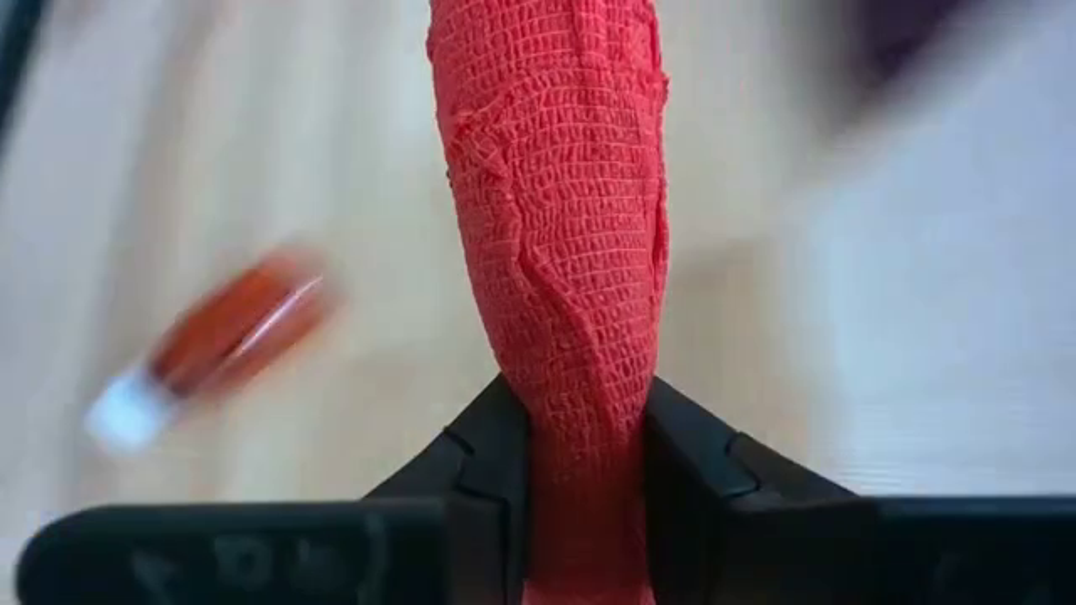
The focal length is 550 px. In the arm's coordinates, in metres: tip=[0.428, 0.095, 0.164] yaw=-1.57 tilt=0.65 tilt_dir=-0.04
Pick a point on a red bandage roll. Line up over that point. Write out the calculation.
Red bandage roll: at (569, 441)
Where the gripper would land: (589, 397)
Gap right in the image: about -0.007 m
Gap up in the image: about -0.010 m
Image right, in the arm's axes = (cos(yaw), sin(yaw)) = (cos(-1.57), sin(-1.57)) = (0.001, -1.000)
Image up, in the arm's axes = (-sin(yaw), cos(yaw)) = (1.000, 0.001)
Move = gap right * image right + gap up * image up = -0.007 * (0.001, -1.000) + (-0.010) * (1.000, 0.001) = (-0.010, 0.007) m
Target = tip + move = (0.428, 0.095) + (-0.010, 0.007) = (0.418, 0.102) m
Distance to move = sqrt((-0.010)^2 + 0.007^2) = 0.012 m
Lined up to begin with (within 0.02 m)? 0.012 < 0.02, so yes
